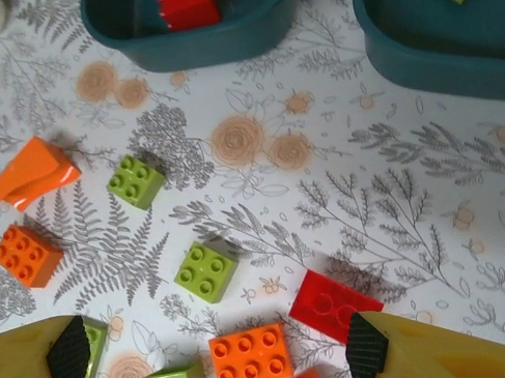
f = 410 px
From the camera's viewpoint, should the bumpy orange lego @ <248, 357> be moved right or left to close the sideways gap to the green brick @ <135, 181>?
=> left
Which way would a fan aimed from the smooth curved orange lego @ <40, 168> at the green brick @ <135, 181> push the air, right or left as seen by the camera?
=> right
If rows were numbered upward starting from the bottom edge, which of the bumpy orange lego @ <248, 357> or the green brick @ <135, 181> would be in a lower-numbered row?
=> the bumpy orange lego
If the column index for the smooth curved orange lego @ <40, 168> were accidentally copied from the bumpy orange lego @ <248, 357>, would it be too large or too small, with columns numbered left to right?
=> too large
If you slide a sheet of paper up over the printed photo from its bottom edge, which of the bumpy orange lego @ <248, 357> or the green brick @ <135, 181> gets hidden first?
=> the bumpy orange lego
